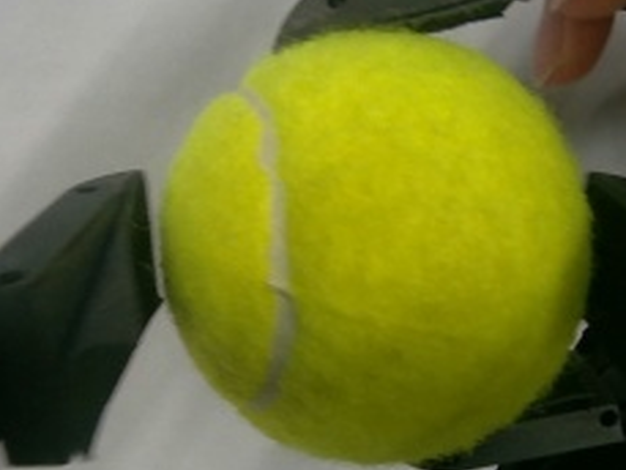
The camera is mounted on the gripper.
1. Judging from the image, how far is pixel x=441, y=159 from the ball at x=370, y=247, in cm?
1.6 cm
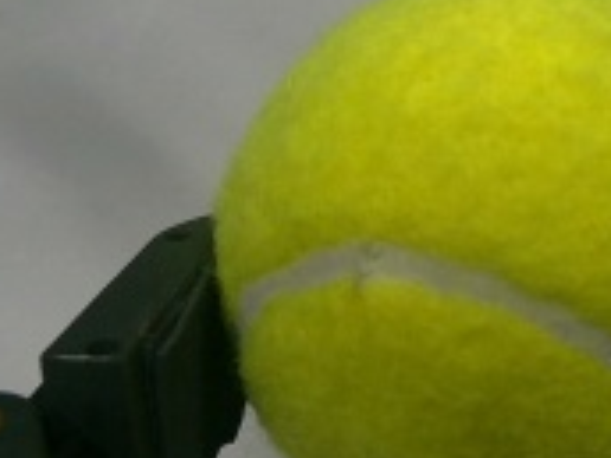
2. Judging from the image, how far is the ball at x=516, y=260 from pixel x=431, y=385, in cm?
1.3 cm
